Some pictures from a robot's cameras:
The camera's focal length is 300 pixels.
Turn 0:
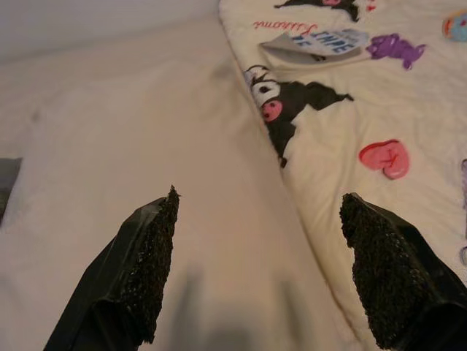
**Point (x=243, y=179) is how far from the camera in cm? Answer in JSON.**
{"result_cm": 32}

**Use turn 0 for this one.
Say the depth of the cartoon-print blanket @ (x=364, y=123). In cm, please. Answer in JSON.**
{"result_cm": 49}

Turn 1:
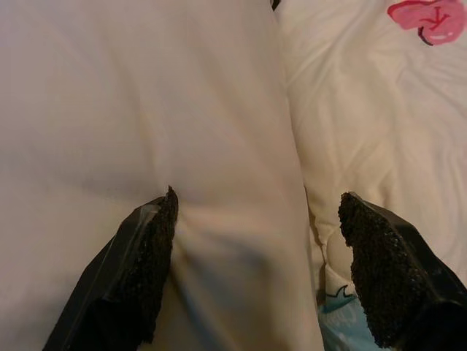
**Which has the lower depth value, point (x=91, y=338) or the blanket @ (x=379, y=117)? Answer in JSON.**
{"result": "point (x=91, y=338)"}

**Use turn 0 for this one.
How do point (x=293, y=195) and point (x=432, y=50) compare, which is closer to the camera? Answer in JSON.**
{"result": "point (x=293, y=195)"}

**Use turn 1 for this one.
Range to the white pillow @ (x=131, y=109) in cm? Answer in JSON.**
{"result_cm": 11}

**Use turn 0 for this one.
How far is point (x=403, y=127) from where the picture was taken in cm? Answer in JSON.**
{"result_cm": 47}

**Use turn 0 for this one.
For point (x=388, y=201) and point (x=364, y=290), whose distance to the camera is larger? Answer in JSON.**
{"result": "point (x=388, y=201)"}

